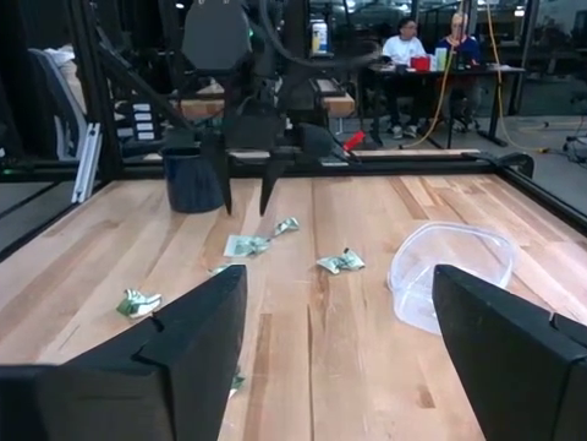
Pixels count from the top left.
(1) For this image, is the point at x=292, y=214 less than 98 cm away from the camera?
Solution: yep
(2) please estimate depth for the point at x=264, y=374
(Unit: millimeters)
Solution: 310 mm
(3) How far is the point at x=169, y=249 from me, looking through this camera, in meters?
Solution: 0.508 m
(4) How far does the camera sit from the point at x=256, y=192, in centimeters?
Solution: 68.0 cm
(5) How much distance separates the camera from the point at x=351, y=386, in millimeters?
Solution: 296 mm
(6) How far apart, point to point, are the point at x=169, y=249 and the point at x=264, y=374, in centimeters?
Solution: 25.2 cm
